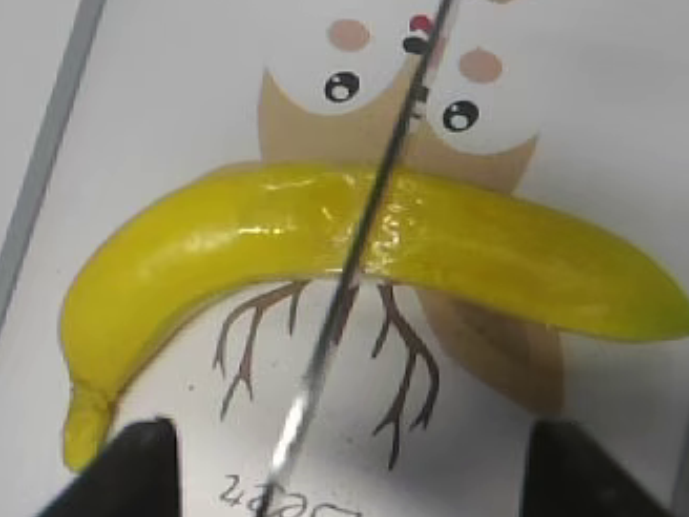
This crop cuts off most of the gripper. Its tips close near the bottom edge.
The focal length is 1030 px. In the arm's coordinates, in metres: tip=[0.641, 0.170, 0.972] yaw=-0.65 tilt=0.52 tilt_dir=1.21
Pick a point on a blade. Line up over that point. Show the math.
Blade: pixel (412, 110)
Where the gripper would land: (440, 424)
Error right in the picture ≈ -0.007 m
Error up in the picture ≈ 0.094 m
Picture right, in the arm's axes = (cos(yaw), sin(yaw)) = (cos(-0.65), sin(-0.65)) = (0.796, -0.605)
Picture up, in the arm's axes = (-sin(yaw), cos(yaw)) = (0.605, 0.796)
Move = error right * picture right + error up * picture up = -0.007 * (0.796, -0.605) + 0.094 * (0.605, 0.796) = (0.051, 0.079) m
New position = tip + move = (0.641, 0.170) + (0.051, 0.079) = (0.692, 0.249) m
Distance to move = sqrt(0.051^2 + 0.079^2) = 0.094 m
Already lined up (within 0.02 m)? 0.094 >= 0.02, so no
